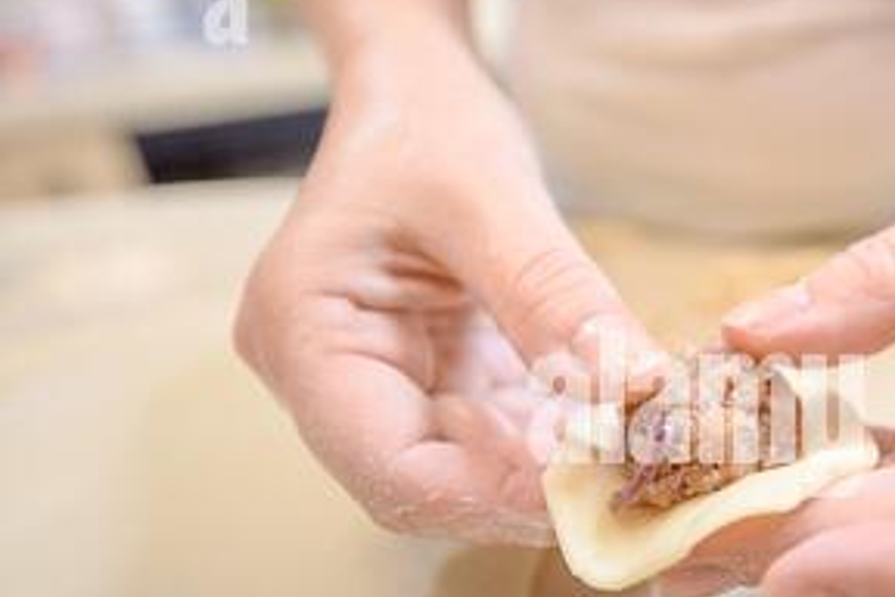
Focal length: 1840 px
Seen from the camera, the dough scrap seen at <697, 517> lies at a depth of 0.34 meters.
The longest visible dimension of the ball of filling is 0.04 meters.
